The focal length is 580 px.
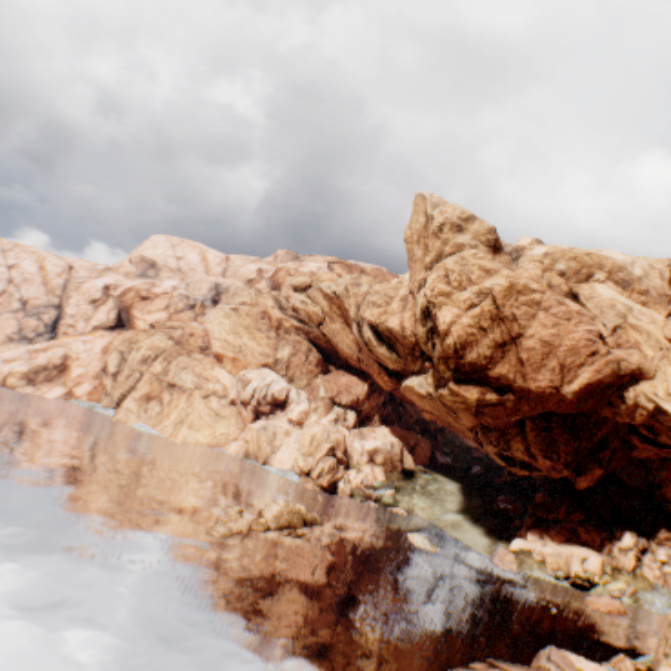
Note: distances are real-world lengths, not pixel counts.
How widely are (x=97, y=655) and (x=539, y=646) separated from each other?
3566 centimetres

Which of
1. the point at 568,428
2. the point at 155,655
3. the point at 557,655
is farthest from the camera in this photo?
the point at 568,428

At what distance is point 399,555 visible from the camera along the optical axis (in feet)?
224

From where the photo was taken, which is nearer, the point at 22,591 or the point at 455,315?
the point at 22,591

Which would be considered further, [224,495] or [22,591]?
[224,495]

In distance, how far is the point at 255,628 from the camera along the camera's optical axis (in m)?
44.6

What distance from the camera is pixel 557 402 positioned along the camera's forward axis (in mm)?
64876

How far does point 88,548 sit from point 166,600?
9.83m

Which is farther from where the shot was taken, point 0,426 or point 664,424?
point 0,426

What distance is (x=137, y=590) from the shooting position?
46.0 meters

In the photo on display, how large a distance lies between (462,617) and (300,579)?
14.6 meters

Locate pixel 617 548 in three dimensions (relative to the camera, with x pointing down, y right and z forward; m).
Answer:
(25.27, 34.74, 75.87)

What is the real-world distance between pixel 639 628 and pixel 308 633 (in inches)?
1504

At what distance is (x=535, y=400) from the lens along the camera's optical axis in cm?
6543

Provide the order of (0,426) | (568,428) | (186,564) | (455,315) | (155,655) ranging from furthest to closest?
(0,426)
(568,428)
(455,315)
(186,564)
(155,655)

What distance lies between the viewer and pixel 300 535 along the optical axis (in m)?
66.4

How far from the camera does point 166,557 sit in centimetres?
5293

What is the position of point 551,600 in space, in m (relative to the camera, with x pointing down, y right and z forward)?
(26.89, 22.71, 65.50)

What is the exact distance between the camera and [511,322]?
210 feet

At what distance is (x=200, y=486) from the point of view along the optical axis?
76.5 meters

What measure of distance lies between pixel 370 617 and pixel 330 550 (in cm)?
1420

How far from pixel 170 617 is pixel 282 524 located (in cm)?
2432

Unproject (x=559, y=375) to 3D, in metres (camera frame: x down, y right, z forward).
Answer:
(3.79, 24.02, 63.21)
